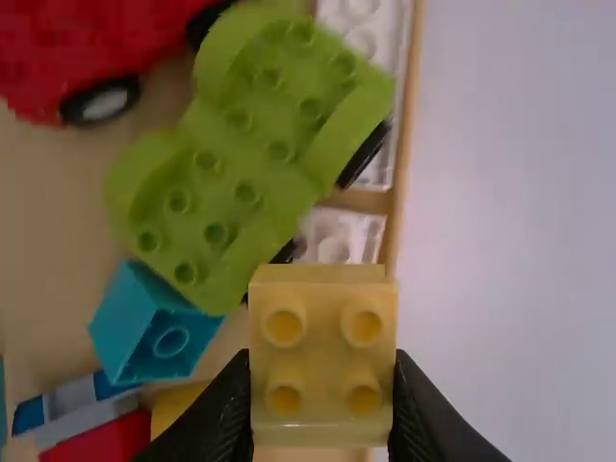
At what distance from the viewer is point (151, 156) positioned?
112 millimetres

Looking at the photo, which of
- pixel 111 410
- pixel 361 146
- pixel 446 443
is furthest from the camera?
pixel 111 410

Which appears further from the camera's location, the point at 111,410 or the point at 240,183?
the point at 111,410

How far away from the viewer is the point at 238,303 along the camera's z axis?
0.116 meters

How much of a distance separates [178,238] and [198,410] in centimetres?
6.9

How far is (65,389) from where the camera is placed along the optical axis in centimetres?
14.5

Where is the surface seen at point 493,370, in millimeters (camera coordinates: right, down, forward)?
(81, 62, 170)

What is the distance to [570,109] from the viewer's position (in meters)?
0.152

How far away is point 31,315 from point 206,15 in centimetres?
13.4

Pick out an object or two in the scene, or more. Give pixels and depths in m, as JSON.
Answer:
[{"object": "teal block", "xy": [155, 332], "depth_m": 0.131}, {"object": "yellow block", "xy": [324, 355], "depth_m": 0.085}]

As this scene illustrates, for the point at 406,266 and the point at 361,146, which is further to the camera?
the point at 406,266

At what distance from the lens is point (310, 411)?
3.37 inches

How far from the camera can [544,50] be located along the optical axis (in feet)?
0.482

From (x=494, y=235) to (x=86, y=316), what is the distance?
0.173 m

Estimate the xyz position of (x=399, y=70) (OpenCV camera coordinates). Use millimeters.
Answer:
(29, -57, 130)

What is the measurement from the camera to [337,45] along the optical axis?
11.1 centimetres

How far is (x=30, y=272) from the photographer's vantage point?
0.148 metres

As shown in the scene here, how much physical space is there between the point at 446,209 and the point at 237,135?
0.089 m
